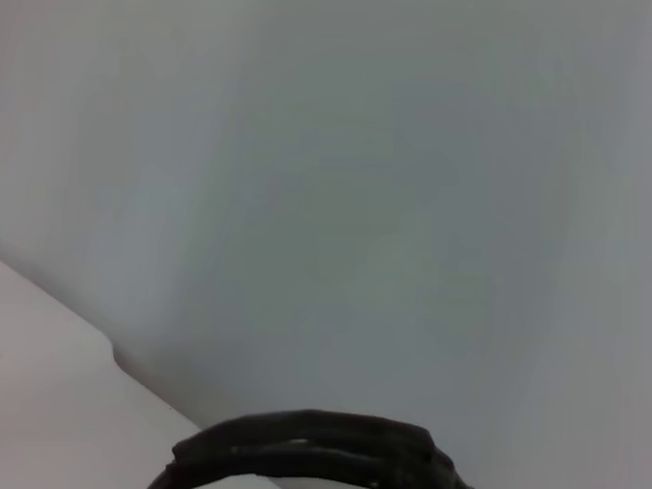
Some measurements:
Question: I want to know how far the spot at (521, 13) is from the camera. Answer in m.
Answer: 0.371 meters, roughly.

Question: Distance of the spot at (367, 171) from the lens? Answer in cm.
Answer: It's about 43.3 centimeters away.

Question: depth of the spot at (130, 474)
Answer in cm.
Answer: About 42.2 centimeters from the camera.

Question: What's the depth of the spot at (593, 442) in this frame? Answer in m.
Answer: The depth is 0.350 meters.

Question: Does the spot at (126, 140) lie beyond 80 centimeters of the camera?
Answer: Nope.

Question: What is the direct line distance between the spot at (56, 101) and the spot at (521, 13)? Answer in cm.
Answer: Approximately 42.4 centimeters.

